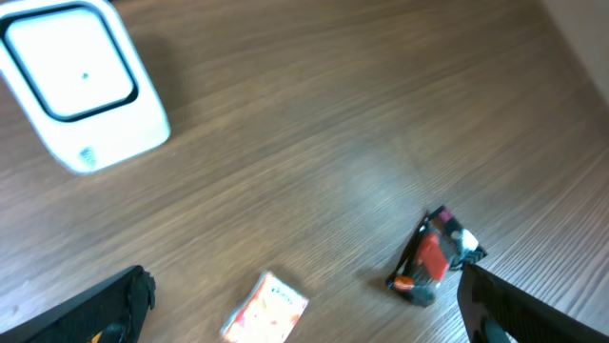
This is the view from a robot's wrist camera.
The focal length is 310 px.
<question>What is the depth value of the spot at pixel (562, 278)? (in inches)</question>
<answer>17.9 inches</answer>
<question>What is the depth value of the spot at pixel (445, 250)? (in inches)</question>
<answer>14.9 inches</answer>
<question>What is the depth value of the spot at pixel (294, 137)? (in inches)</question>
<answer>14.6 inches</answer>
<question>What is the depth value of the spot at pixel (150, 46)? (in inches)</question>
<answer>13.5 inches</answer>
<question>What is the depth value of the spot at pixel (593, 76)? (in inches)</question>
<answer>23.7 inches</answer>
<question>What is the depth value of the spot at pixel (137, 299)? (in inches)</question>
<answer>3.5 inches</answer>
